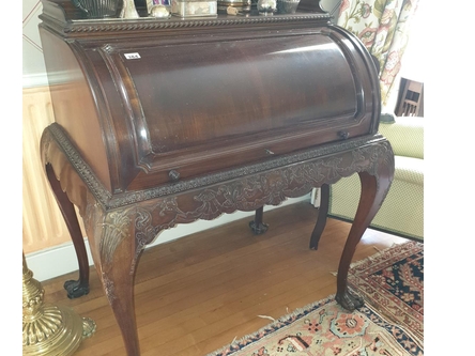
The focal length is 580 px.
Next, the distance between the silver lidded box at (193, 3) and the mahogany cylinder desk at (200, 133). 0.47 meters.
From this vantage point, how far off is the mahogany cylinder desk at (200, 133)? 1.69 meters.
